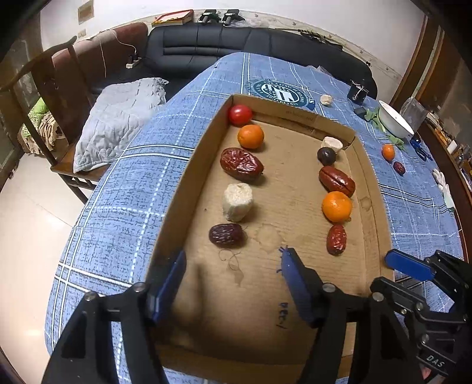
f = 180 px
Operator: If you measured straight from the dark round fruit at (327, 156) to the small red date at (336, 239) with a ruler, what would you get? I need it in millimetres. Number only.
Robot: 112
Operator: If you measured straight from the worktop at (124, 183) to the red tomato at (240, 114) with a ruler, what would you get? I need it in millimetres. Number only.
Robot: 164
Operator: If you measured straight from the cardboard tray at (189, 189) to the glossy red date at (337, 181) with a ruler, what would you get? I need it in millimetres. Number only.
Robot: 152
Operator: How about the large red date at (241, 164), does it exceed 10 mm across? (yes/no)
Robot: yes
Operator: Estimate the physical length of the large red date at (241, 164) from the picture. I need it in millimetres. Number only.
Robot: 43
